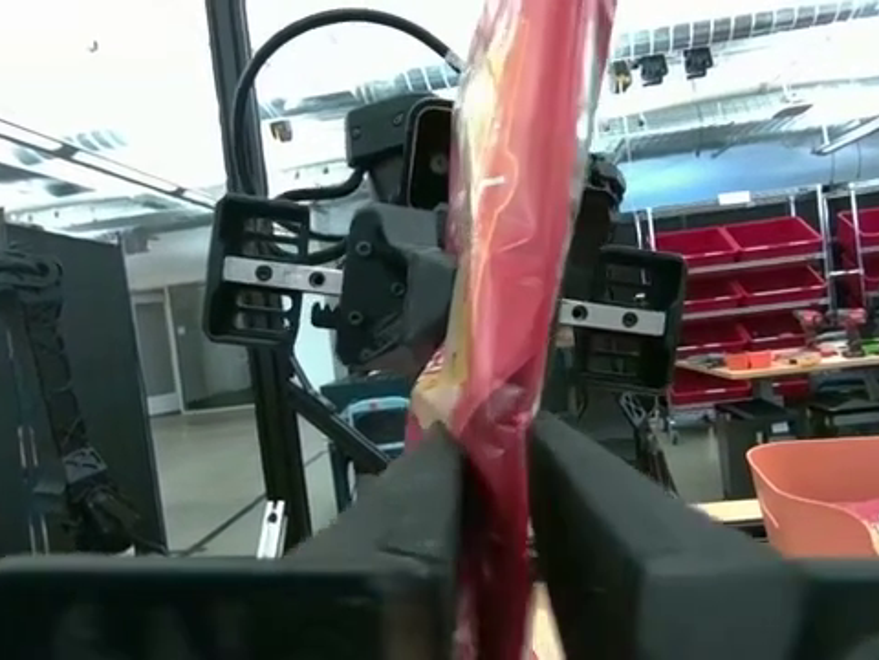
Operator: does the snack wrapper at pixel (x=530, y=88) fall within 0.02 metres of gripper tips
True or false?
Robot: false
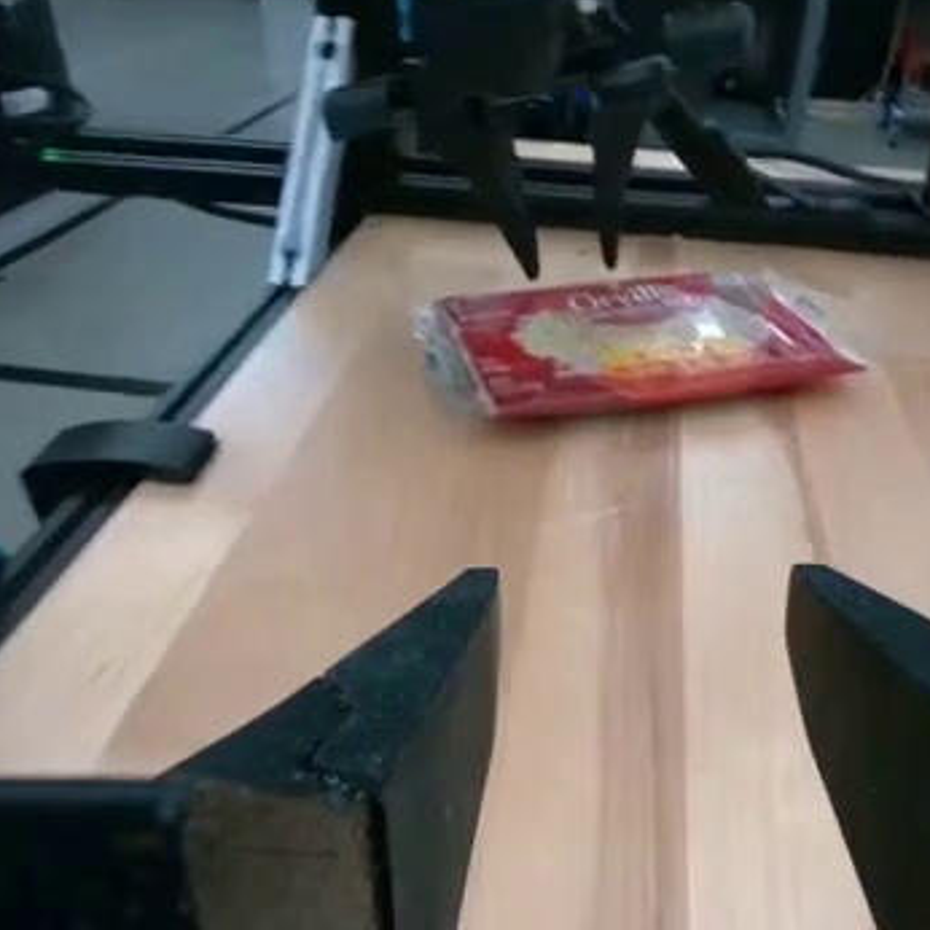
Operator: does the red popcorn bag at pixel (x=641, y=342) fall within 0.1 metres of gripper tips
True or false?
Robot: false
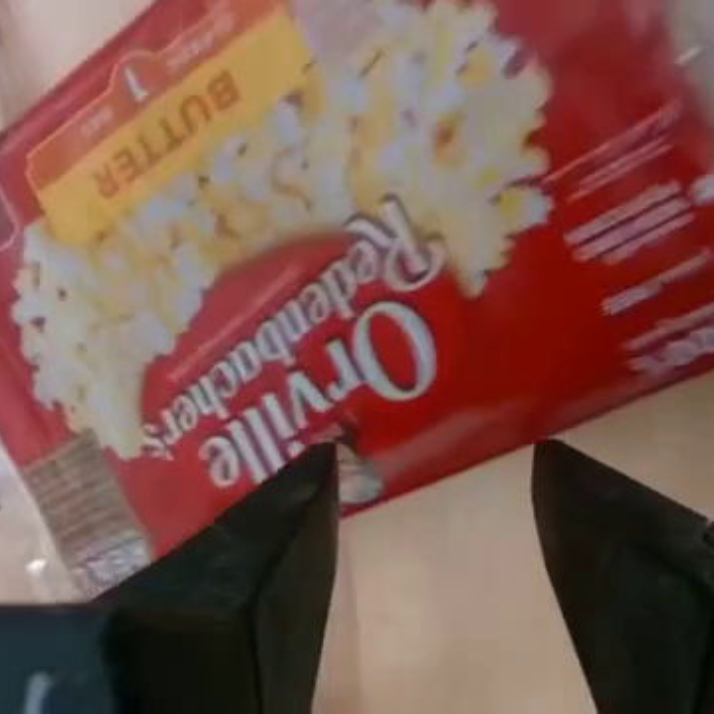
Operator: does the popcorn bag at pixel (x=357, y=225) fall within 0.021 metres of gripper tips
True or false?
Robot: false
